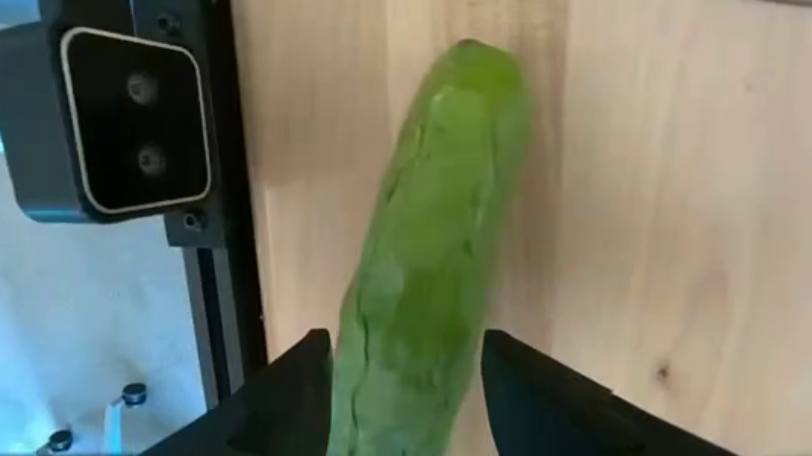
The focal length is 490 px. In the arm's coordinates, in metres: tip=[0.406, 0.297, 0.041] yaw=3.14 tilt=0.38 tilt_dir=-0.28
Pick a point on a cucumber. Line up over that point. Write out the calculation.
Cucumber: at (432, 270)
Where the gripper would land: (411, 351)
Gap right in the image ≈ 0.004 m
Gap up in the image ≈ 0.018 m
Image right, in the arm's axes = (cos(yaw), sin(yaw)) = (cos(3.14), sin(3.14)) = (-1.000, 0.002)
Image up, in the arm's axes = (-sin(yaw), cos(yaw)) = (-0.002, -1.000)
Move = gap right × image right + gap up × image up = 0.004 × (-1.000, 0.002) + 0.018 × (-0.002, -1.000) = (-0.004, -0.018) m
Target = tip + move = (0.406, 0.297) + (-0.004, -0.018) = (0.402, 0.279) m
Distance to move = √((-0.004)² + (-0.018)²) = 0.018 m
Lined up before moving (within 0.02 m)? 0.018 < 0.02, so yes
